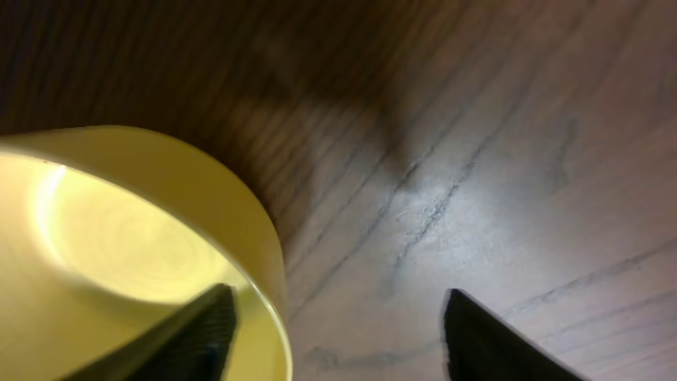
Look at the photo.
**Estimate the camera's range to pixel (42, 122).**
Pixel (42, 122) sits about 11.2 cm away.

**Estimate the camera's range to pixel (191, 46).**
Pixel (191, 46) sits about 9.9 cm away.

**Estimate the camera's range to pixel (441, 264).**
Pixel (441, 264) sits about 13.4 cm away.

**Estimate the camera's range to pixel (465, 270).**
Pixel (465, 270) sits about 13.5 cm away.

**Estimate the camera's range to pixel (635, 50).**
Pixel (635, 50) sits about 9.5 cm away.

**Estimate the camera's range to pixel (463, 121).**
Pixel (463, 121) sits about 10.6 cm away.

